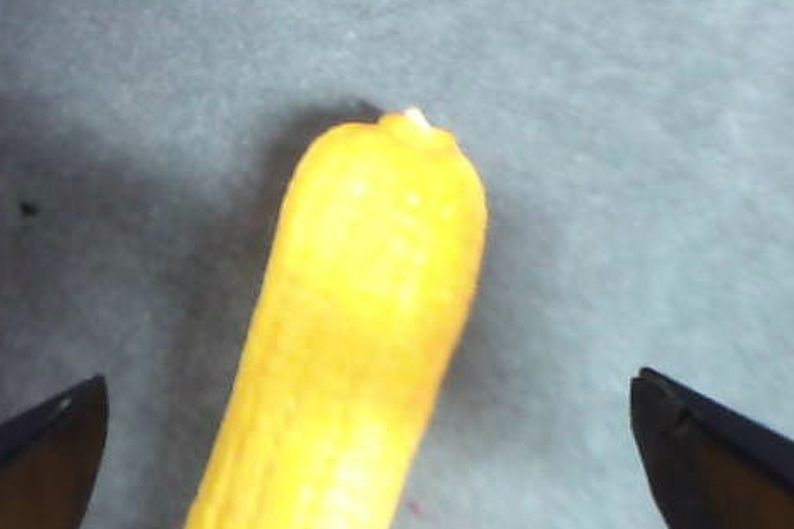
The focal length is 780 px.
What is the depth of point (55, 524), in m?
0.112
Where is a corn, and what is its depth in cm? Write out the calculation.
Location: (334, 396)
Endpoints: (240, 363), (428, 420)
Size in pixels = √((428 - 240)² + (420 - 363)²) = 196 px
Physical size ≈ 3.8 cm
Distance from the camera = focal length · physical size / size in pixels = 780 · 3.8 / 196 = 15.1 cm
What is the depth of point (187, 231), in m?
0.184
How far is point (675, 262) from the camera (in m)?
0.186
